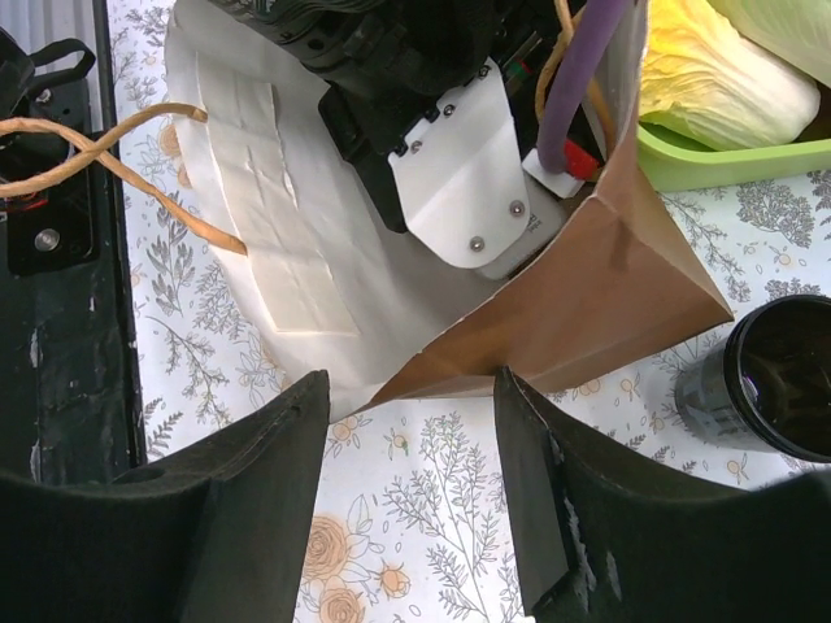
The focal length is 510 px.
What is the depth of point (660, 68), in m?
0.341
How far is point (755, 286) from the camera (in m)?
0.390
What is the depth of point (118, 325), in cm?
39.7
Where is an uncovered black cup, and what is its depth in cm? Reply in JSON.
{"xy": [769, 388], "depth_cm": 33.6}
